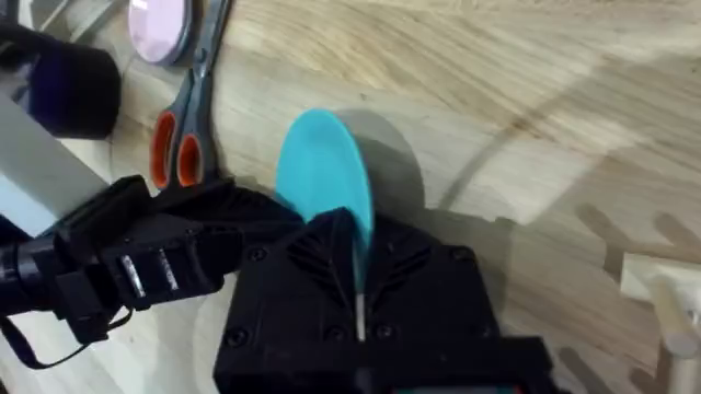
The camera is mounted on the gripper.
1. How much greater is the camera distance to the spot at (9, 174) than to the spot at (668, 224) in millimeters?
about 39 millimeters
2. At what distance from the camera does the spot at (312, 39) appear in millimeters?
about 258 millimeters
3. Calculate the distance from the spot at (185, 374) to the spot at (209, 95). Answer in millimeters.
about 244 millimeters
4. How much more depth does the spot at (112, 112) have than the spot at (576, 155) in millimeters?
about 214 millimeters
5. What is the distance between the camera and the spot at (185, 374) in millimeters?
about 354 millimeters
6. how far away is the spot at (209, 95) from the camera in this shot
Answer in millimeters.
about 315 millimeters
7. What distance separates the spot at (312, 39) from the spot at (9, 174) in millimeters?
about 181 millimeters
